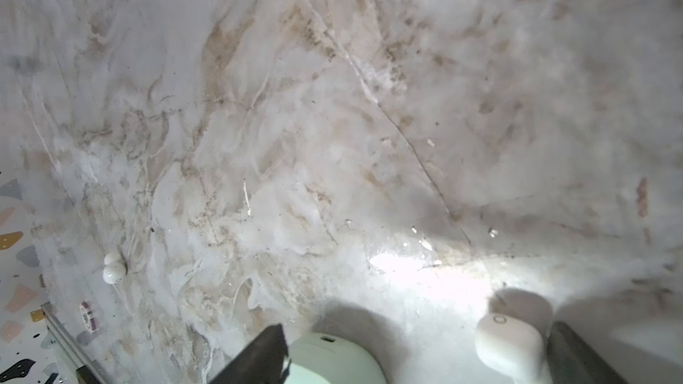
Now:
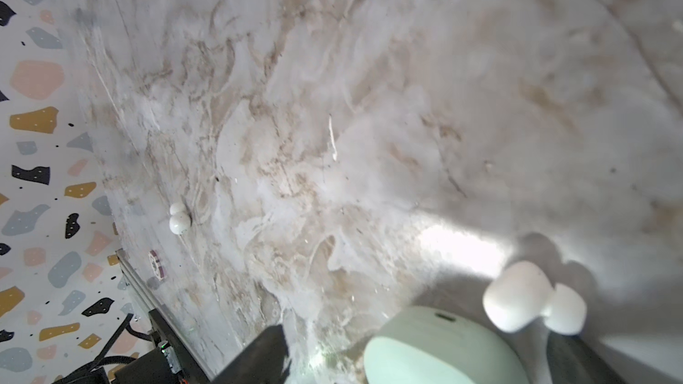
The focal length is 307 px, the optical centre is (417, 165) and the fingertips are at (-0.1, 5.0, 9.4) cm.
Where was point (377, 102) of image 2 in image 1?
[277, 172]
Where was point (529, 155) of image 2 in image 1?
[370, 215]
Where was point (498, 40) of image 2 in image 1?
[345, 138]
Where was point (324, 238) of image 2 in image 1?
[244, 281]
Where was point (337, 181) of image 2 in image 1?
[252, 233]
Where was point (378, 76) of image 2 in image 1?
[276, 154]
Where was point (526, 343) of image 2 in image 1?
[384, 354]
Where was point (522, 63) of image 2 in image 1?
[359, 155]
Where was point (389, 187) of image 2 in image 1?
[288, 237]
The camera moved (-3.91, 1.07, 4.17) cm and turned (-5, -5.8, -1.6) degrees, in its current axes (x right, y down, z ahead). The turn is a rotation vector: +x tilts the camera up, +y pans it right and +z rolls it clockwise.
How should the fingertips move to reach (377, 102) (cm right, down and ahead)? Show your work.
In image 1: (277, 172)
Lens distortion: small
Without the rotation = (277, 172) rotated by (5, 5.8, 1.6) degrees = (313, 142)
Disparity in x = 313 - 377 = -64 px
Pixels from centre = 313 - 417 = -104 px
Depth = (focal length * move right - pixels from centre * move ahead) / disparity = (307 * (-3.91) - (-104) * 4.17) / (-64) = (-1200.37 - (-433.68)) / (-64) = -766.69 / (-64) = 12.0 cm
Right of the camera ~ -1.5 cm
Down from the camera ~ -2.3 cm
From the fingertips = (right, down, depth) - fingertips = (-1.5, -2.3, 12.0) - (-0.1, 5.0, 9.4) = (-1.4, -7.3, 2.6) cm
Between the fingers? no
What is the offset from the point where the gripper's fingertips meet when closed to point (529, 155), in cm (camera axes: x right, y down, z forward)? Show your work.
In image 1: (370, 215)
Lens distortion: small
Without the rotation = (370, 215) rotated by (5, 5.8, 1.6) degrees = (401, 187)
Disparity in x = 401 - 529 = -128 px
Pixels from centre = 401 - 417 = -16 px
Depth = (focal length * move right - pixels from centre * move ahead) / disparity = (307 * (-3.91) - (-16) * 4.17) / (-128) = (-1200.37 - (-66.72)) / (-128) = -1133.65 / (-128) = 8.9 cm
Right of the camera = (x - centre x) * depth / focal length = (529 - 417) * 8.9 / 307 = 3.2 cm
Down from the camera = (y - centre y) * depth / focal length = (155 - 165) * 8.9 / 307 = -0.3 cm
From the fingertips = (right, down, depth) - fingertips = (3.2, -0.3, 8.9) - (-0.1, 5.0, 9.4) = (3.3, -5.3, -0.5) cm
Between the fingers? no
